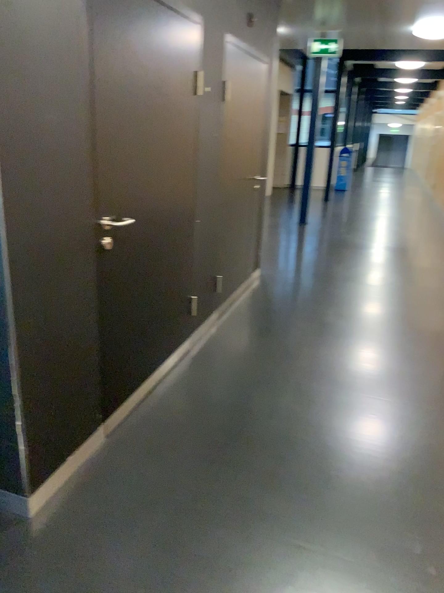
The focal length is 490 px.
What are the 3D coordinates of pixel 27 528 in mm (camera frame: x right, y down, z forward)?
(-700, 861, 1778)

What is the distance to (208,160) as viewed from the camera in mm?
3094

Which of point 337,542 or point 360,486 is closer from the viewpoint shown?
point 337,542

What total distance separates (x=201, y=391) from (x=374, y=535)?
123 centimetres

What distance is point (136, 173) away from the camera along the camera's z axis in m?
2.26

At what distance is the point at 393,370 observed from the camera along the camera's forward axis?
3.12 m

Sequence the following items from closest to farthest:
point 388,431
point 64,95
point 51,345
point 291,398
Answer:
1. point 64,95
2. point 51,345
3. point 388,431
4. point 291,398

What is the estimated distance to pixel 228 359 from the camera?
10.5 feet

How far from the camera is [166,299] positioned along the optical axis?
110 inches

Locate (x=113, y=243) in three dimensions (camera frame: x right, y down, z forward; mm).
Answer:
(-471, -204, 2145)

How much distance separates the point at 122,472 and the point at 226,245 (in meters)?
2.11

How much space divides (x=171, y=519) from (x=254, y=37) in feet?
11.3

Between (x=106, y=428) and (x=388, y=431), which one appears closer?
(x=106, y=428)

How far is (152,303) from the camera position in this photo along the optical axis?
104 inches

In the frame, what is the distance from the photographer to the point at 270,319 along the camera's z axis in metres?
3.86

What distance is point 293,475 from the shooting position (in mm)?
2127

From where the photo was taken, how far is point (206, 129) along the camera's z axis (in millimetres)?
2988

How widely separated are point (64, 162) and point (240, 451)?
4.79 feet

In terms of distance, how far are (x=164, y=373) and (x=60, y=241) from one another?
133 cm

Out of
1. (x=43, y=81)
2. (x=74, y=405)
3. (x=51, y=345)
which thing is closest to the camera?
(x=43, y=81)

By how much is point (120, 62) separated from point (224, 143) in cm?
153

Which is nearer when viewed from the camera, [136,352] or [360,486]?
[360,486]

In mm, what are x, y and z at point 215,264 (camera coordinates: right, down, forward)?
(-44, -191, 3625)
